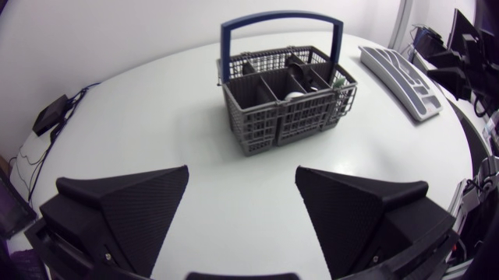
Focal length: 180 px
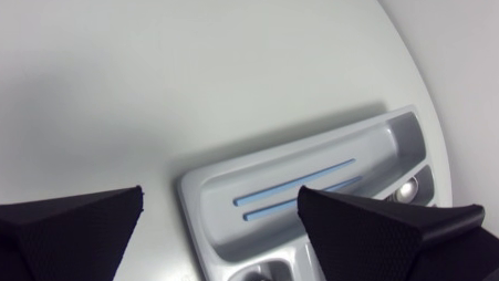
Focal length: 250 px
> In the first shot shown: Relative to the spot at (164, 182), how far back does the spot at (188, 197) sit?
186 mm.
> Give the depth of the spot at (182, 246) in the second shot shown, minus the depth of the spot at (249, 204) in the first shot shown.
-55 mm.
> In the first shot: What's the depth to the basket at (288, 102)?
234 mm.
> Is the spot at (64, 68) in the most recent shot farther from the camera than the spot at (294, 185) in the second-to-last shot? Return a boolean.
False
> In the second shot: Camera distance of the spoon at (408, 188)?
331 mm.
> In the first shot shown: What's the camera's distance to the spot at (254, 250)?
208 mm.
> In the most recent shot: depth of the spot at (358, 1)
465 mm.
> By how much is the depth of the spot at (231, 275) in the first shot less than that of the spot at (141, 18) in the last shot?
51 mm.
